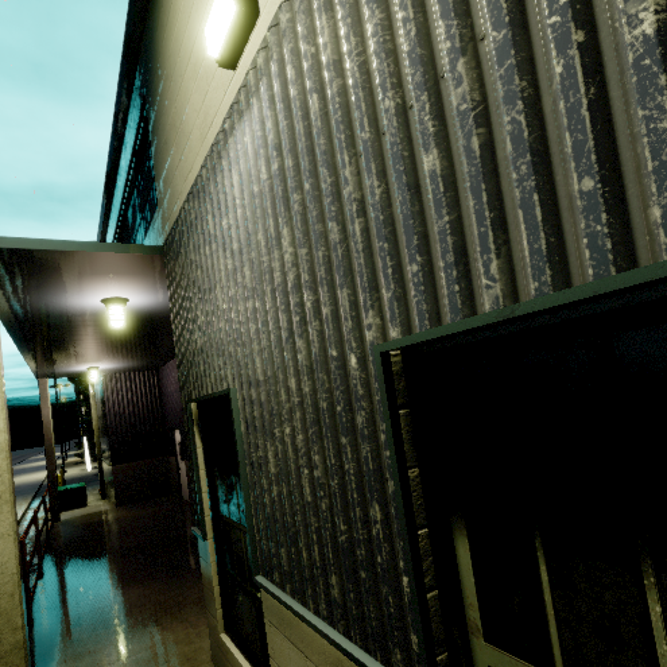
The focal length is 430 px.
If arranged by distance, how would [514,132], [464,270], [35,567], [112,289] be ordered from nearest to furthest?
[514,132]
[464,270]
[112,289]
[35,567]

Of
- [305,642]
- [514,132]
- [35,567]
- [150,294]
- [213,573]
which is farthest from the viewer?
[35,567]

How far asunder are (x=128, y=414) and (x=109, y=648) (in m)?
11.8

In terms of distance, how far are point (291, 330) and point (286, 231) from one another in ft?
1.90

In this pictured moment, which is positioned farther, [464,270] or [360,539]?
[360,539]

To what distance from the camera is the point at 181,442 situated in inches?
556

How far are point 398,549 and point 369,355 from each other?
86 cm

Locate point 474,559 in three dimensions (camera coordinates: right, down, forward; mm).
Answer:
(563, 903, 1649)

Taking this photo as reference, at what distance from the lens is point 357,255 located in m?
1.99

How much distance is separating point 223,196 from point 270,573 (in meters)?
2.90

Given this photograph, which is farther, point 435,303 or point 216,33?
point 216,33

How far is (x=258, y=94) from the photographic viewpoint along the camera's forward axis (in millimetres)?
2807

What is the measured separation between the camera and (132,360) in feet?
44.3

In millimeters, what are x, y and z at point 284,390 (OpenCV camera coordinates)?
(-305, 365, 2689)

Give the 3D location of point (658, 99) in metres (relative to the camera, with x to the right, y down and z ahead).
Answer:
(0.72, -0.51, 1.01)

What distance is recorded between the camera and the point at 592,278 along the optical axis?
113 centimetres

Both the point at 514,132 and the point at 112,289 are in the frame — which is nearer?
the point at 514,132

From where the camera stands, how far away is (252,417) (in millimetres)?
3183

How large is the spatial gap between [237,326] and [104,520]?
1319 centimetres

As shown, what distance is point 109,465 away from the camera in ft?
50.1

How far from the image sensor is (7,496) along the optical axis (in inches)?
162

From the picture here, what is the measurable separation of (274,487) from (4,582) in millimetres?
3273

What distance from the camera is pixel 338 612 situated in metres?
2.25
